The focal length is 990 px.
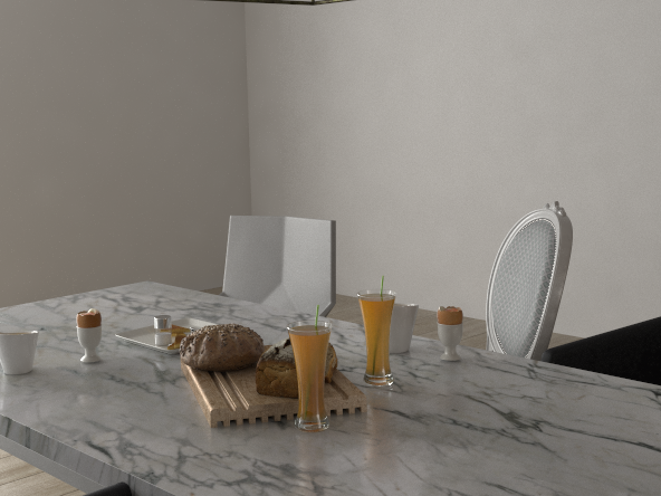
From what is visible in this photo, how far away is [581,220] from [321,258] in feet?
6.14

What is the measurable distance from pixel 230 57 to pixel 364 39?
3.05 ft

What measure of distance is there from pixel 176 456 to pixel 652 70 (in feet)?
10.3

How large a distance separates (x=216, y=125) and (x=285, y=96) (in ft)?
1.42

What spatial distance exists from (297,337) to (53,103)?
11.9 feet

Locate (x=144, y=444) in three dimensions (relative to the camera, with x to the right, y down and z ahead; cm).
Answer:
(-28, 30, 152)

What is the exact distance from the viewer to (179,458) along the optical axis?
1.46m

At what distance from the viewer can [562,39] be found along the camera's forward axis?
429cm

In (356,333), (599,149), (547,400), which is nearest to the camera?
(547,400)

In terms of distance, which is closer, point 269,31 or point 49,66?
point 49,66

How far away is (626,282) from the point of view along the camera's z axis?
4.25 meters

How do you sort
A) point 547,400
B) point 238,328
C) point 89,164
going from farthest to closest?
point 89,164 → point 238,328 → point 547,400

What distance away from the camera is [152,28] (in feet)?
17.1

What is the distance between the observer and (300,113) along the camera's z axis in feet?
17.9

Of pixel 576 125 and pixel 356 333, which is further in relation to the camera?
pixel 576 125

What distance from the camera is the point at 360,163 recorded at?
519 cm

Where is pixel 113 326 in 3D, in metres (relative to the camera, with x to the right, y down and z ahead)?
(-0.50, 0.18, 2.27)

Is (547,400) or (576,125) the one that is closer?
(547,400)

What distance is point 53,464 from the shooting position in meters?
1.56

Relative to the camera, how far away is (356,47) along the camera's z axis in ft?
16.7

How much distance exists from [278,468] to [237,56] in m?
4.48

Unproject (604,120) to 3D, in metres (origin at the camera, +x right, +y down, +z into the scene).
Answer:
(1.14, -0.54, 4.21)

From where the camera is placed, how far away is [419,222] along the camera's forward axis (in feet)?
16.3
